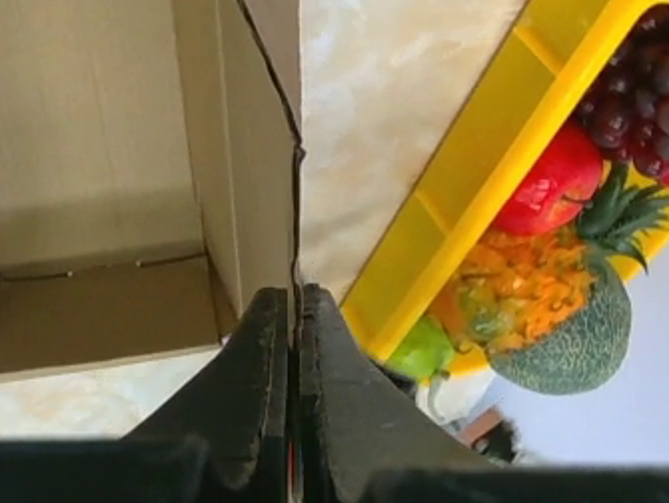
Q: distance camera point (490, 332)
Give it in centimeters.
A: 49.6
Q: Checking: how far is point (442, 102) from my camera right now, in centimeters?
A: 44.3
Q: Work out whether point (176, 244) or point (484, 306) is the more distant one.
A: point (484, 306)
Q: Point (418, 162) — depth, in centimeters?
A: 48.2
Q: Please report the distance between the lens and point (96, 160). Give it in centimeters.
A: 29.7
